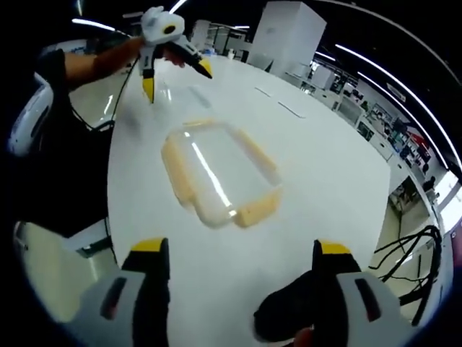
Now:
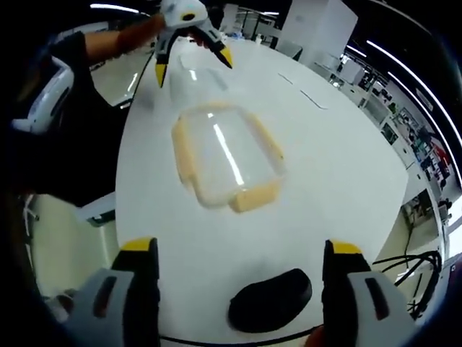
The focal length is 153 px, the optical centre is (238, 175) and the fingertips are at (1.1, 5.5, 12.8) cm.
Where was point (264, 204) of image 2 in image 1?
[267, 217]
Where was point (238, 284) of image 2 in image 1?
[250, 296]
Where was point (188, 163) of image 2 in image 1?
[186, 183]
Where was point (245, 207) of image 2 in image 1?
[250, 221]
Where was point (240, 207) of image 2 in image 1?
[245, 222]
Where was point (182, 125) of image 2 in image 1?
[171, 144]
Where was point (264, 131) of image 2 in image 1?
[254, 145]
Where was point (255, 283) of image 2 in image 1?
[272, 293]
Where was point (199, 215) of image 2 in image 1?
[203, 235]
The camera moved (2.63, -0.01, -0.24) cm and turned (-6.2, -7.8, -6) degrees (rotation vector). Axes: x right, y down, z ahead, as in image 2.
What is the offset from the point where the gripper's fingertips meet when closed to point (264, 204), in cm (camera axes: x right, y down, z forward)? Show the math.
Same point in image 1: (267, 217)
Lens distortion: small
With the camera's turn undone = (267, 217) rotated by (6.2, 7.8, 6) degrees = (284, 205)
Shift in x = 284 - 264 = 20 px
Pixels from centre = 284 - 238 = 46 px
Depth = (focal length * move right - pixels from centre * move ahead) / shift = (153 * 2.63 - 46 * (-0.24)) / 20 = (402.39 - (-11.04)) / 20 = 413.43 / 20 = 20.7 cm
Right of the camera = (x - centre x) * depth / focal length = (264 - 238) * 20.7 / 153 = 3.5 cm
Down from the camera = (y - centre y) * depth / focal length = (204 - 175) * 20.7 / 153 = 3.9 cm
From the fingertips = (right, down, depth) - fingertips = (3.5, 3.9, 20.7) - (1.1, 5.5, 12.8) = (2.4, -1.6, 7.9) cm
Between the fingers? no
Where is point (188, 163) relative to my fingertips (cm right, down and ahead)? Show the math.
Same point in image 1: (186, 183)
Lens distortion: small
With the camera's turn undone = (186, 183) rotated by (6.2, 7.8, 6) degrees = (209, 162)
Shift in x = 209 - 188 = 21 px
Pixels from centre = 209 - 238 = -29 px
Depth = (focal length * move right - pixels from centre * move ahead) / shift = (153 * 2.63 - (-29) * (-0.24)) / 21 = (402.39 - 6.96) / 21 = 395.43 / 21 = 18.8 cm
Right of the camera ≈ -6.4 cm
Down from the camera ≈ -1.6 cm
From the fingertips = (right, down, depth) - fingertips = (-6.4, -1.6, 18.8) - (1.1, 5.5, 12.8) = (-7.5, -7.1, 6.0) cm
Between the fingers? no
